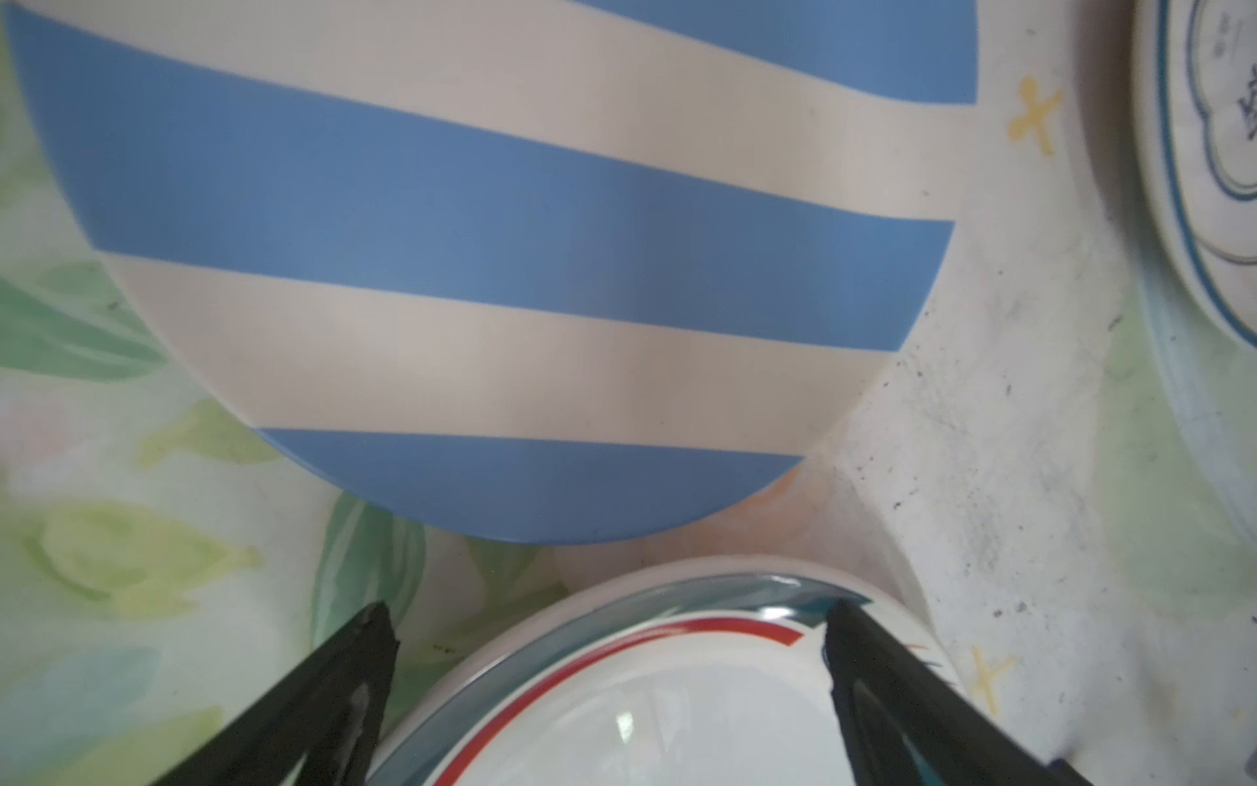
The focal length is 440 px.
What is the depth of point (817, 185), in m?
0.119
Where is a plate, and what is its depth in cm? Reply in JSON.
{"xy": [539, 252], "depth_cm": 10.2}
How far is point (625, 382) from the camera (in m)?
0.113
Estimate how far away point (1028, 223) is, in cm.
14.4
